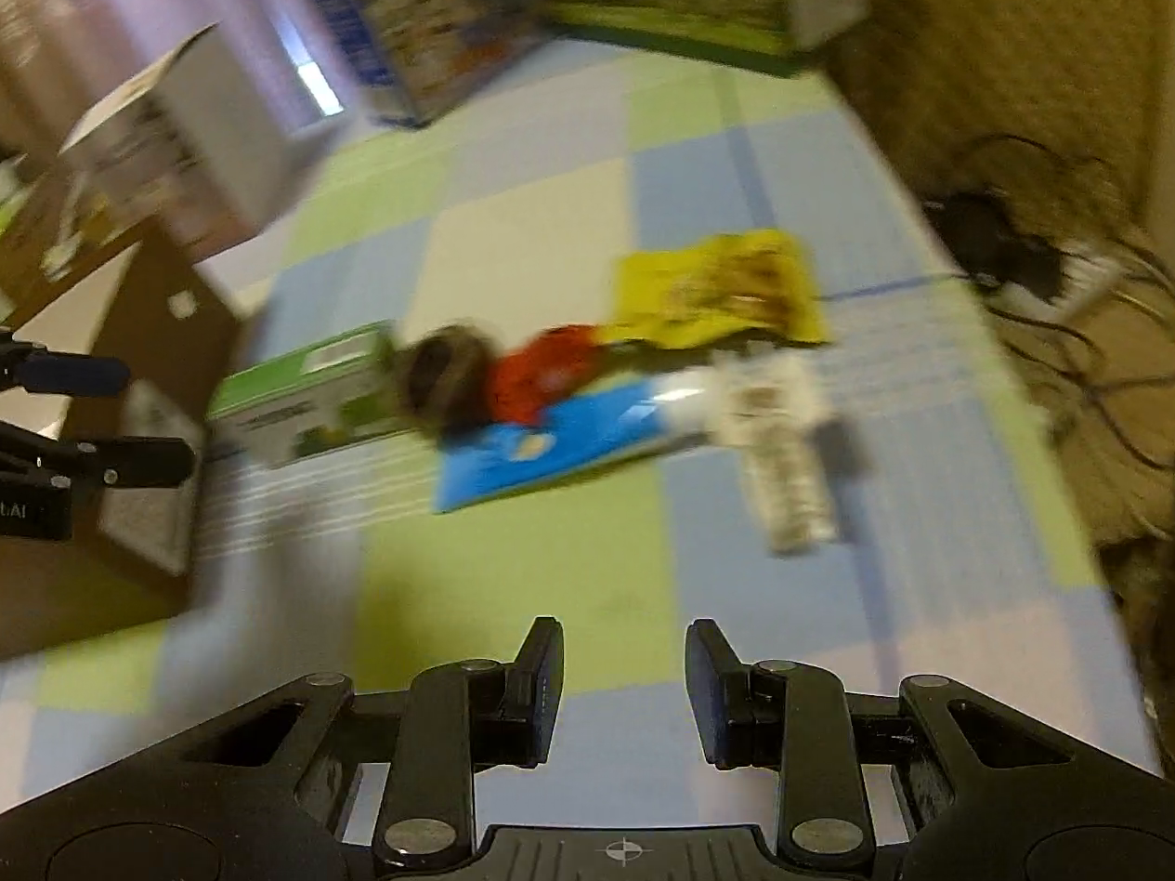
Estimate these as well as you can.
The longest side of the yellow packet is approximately 9.9 cm.
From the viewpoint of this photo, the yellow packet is 31.8 cm away.
